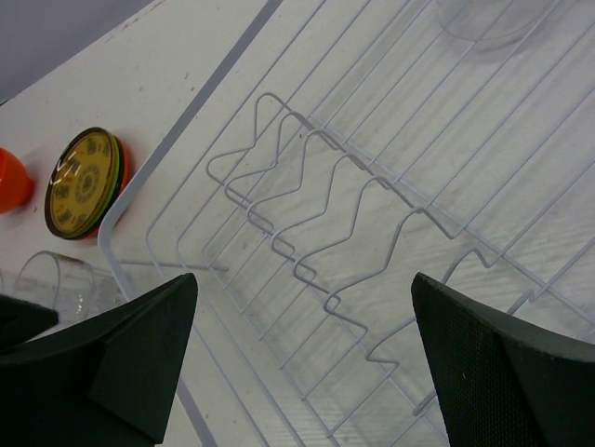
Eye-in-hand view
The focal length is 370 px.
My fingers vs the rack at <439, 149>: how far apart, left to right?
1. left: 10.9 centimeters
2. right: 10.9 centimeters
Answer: 2
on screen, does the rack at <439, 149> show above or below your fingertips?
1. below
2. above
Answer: 2
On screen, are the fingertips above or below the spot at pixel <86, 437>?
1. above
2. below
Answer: 1
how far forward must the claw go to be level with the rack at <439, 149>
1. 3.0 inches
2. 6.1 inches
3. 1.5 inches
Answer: 2
